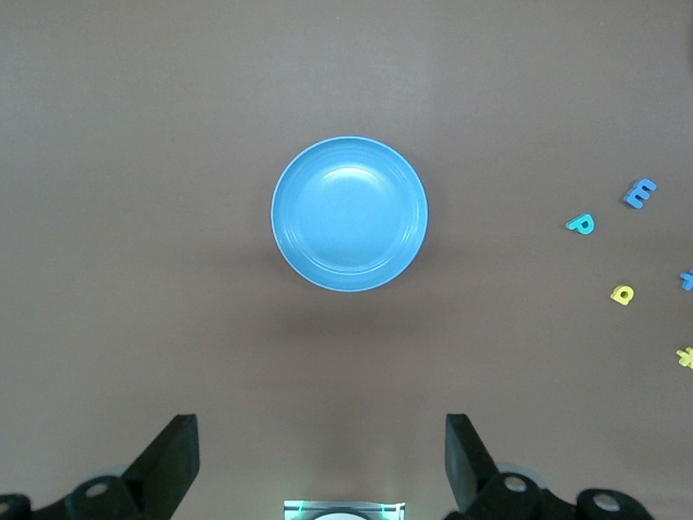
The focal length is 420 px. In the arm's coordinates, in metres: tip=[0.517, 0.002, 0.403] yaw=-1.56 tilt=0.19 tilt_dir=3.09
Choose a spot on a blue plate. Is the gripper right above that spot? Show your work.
Blue plate: at (350, 208)
Going straight down, the gripper lands at: (345, 226)
Error right in the image ≈ 0.007 m
Error up in the image ≈ 0.024 m
Image right, in the arm's axes = (cos(yaw), sin(yaw)) = (cos(-1.56), sin(-1.56)) = (0.011, -1.000)
Image up, in the arm's axes = (-sin(yaw), cos(yaw)) = (1.000, 0.011)
Move = error right · image right + error up · image up = 0.007 · (0.011, -1.000) + 0.024 · (1.000, 0.011) = (0.024, -0.007) m
New position = tip + move = (0.517, 0.002) + (0.024, -0.007) = (0.541, -0.005) m
Length of the move = √(0.024² + (-0.007)²) = 0.025 m
Lined up (within 0.02 m)? 0.025 ≥ 0.02, so no
